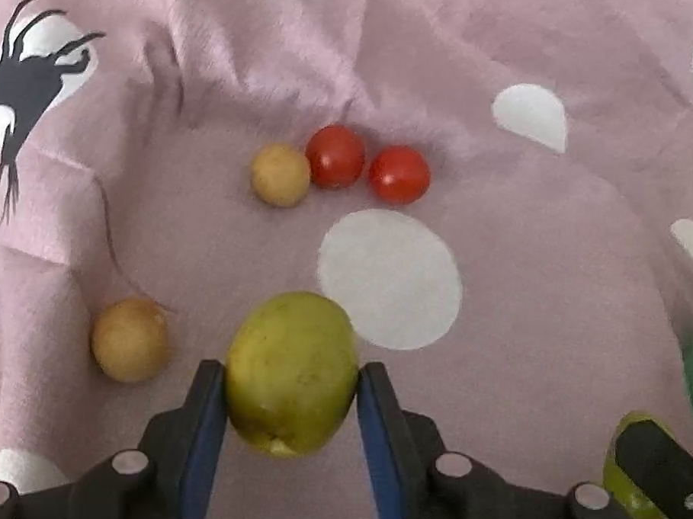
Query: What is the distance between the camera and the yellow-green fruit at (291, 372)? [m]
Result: 0.105m, roughly.
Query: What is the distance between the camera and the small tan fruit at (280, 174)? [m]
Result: 0.188m, roughly.
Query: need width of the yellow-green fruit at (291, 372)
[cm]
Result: Best guess: 3.3cm.
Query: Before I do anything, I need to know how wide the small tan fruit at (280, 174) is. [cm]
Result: Around 2.5cm, I'd say.
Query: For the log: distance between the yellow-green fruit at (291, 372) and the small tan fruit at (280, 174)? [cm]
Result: My estimate is 10.3cm.
